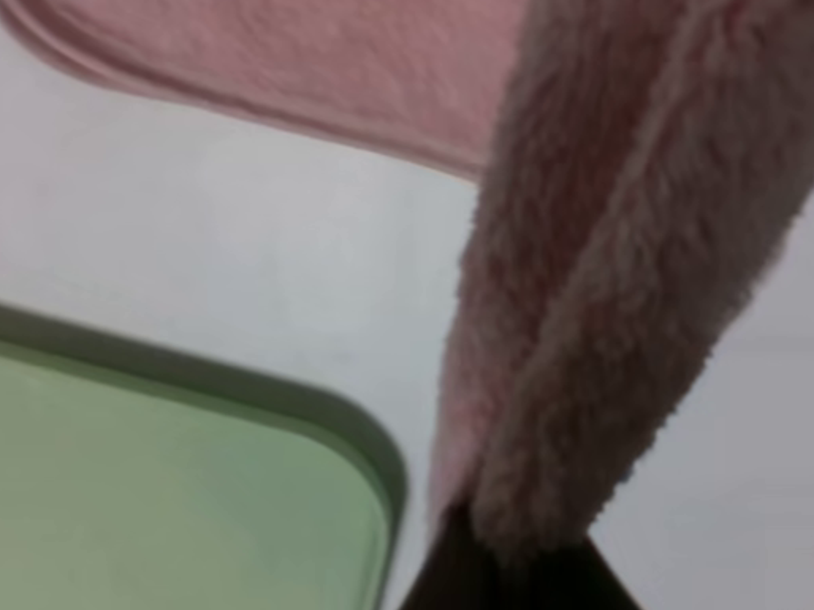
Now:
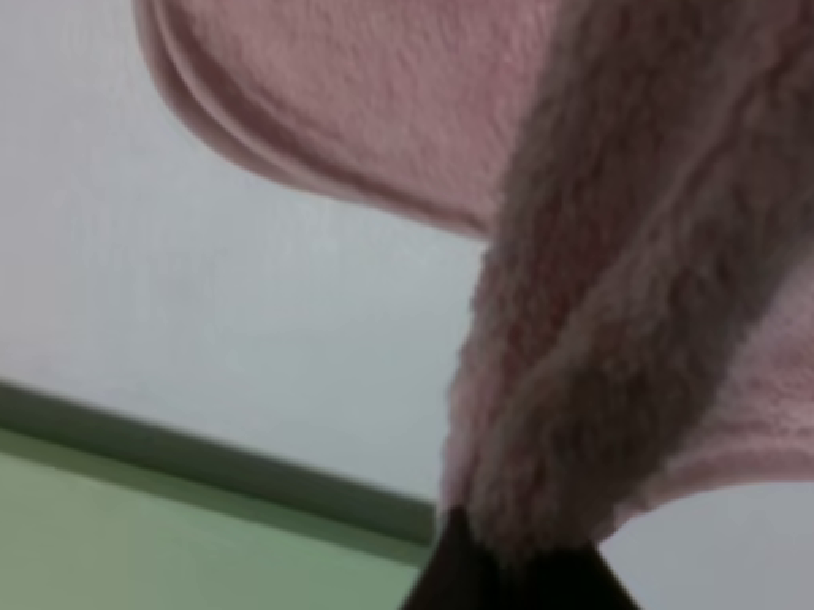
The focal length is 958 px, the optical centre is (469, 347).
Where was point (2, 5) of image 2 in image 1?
out of view
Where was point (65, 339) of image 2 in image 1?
out of view
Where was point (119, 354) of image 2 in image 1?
out of view
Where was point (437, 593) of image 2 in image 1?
on the gripper
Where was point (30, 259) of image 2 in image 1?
out of view
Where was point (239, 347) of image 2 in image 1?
[88, 237]
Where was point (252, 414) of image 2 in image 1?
[106, 298]
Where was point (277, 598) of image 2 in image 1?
[149, 471]
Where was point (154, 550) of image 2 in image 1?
[40, 429]
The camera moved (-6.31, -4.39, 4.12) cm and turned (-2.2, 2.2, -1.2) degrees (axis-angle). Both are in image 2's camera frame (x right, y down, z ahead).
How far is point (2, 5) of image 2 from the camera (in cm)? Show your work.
In image 1: out of view, so can't triangulate
Depth ≈ 18.6 cm
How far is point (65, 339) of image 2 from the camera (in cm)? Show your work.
In image 1: out of view, so can't triangulate
Depth ≈ 23.0 cm
